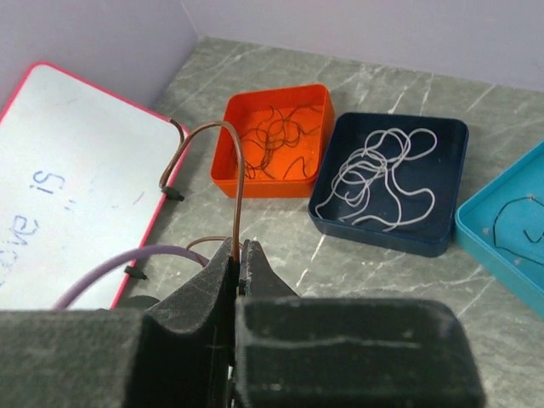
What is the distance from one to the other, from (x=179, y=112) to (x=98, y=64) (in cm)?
18.2

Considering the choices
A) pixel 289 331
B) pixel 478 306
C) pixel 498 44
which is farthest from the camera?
pixel 498 44

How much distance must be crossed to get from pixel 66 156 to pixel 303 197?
40.7 centimetres

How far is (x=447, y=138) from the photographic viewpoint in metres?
0.536

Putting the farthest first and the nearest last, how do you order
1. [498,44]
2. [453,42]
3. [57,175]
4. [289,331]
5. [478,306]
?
1. [57,175]
2. [453,42]
3. [498,44]
4. [478,306]
5. [289,331]

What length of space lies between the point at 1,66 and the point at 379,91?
0.632 meters

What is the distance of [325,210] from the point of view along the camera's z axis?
569mm

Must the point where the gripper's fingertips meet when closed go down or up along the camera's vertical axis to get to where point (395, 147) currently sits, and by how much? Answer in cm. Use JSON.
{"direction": "up", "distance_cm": 10.5}

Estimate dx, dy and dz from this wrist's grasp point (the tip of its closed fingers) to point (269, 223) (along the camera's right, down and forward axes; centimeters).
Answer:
(0.6, 1.3, 44.9)

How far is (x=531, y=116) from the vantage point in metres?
0.533

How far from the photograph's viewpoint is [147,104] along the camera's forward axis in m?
0.838

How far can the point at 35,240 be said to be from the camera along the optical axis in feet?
1.912

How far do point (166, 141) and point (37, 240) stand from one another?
0.269 metres

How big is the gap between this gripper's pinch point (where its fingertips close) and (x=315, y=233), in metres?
0.423

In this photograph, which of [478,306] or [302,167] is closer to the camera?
[478,306]

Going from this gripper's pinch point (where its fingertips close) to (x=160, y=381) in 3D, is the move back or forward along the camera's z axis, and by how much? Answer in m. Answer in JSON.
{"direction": "back", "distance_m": 0.109}

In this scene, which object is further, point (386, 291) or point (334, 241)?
point (334, 241)

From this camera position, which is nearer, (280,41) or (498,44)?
(498,44)

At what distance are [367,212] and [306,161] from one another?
139 mm

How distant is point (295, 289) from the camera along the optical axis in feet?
1.761

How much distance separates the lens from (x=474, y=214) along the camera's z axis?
495 mm

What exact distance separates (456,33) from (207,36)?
558 mm

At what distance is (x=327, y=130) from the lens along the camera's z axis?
0.596 metres

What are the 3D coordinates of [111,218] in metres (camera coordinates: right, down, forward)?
(-0.275, 0.024, 0.620)

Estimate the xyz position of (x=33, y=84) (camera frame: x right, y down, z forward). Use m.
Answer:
(-0.407, -0.204, 0.608)

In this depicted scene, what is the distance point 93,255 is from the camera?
605 mm

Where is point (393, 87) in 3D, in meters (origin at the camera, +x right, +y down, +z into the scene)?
(0.205, -0.197, 0.631)
